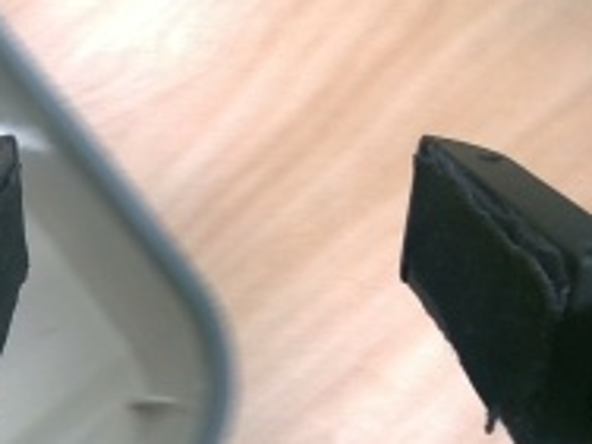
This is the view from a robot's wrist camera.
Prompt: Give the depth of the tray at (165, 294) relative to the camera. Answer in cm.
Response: That's 24.6 cm.

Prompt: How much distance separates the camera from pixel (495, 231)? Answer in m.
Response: About 0.091 m from the camera.

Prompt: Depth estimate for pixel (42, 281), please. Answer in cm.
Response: About 23.2 cm.

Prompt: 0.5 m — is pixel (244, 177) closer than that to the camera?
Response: yep

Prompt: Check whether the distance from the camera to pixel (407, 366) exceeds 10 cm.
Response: yep

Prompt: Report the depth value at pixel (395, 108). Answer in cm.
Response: 29.7 cm or so.

